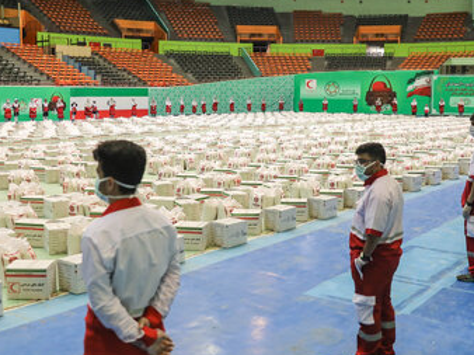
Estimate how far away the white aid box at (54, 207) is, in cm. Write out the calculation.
Opposite edges: (43, 207), (69, 207)
Physical size ≈ 33.1 cm
Apparent size = 69 − 43 = 26 px
Focal length ≈ 560 px
Depth = focal length × physical size / apparent size = 560 × 33.1 / 26 = 712.9 cm
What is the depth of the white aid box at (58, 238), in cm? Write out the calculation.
Opposite edges: (57, 221), (57, 255)
Physical size ≈ 35.4 cm
Apparent size = 255 − 221 = 34 px
Depth = focal length × physical size / apparent size = 560 × 35.4 / 34 = 583.1 cm
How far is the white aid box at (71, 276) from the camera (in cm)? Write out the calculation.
Opposite edges: (69, 255), (74, 294)
Physical size ≈ 33.7 cm
Apparent size = √((74 − 69)² + (294 − 255)²) = 39 px
Depth = focal length × physical size / apparent size = 560 × 33.7 / 39 = 483.9 cm
